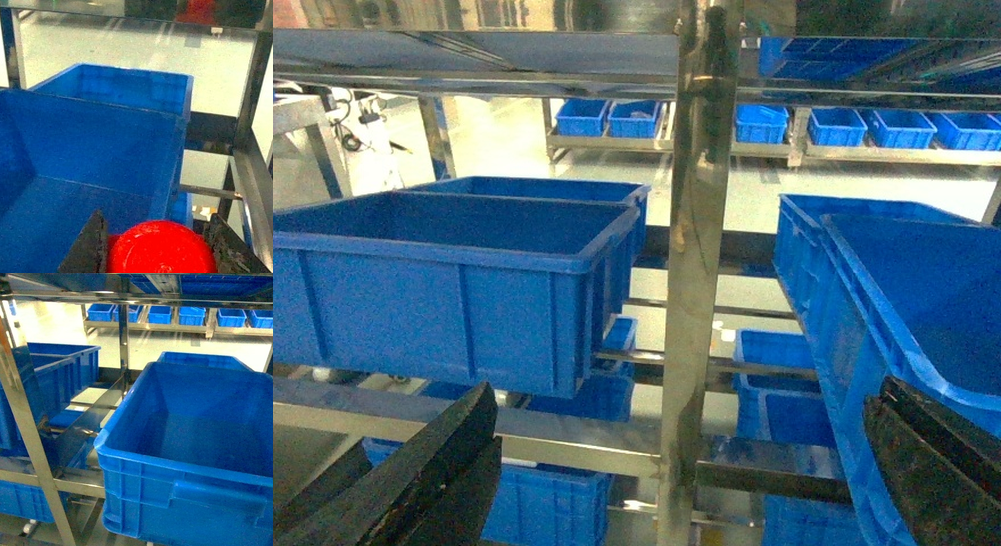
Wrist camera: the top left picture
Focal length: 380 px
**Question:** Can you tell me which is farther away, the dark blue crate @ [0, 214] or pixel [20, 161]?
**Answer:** pixel [20, 161]

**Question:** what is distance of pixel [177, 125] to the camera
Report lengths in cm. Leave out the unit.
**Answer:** 59

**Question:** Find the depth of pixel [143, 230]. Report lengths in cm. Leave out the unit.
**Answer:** 9

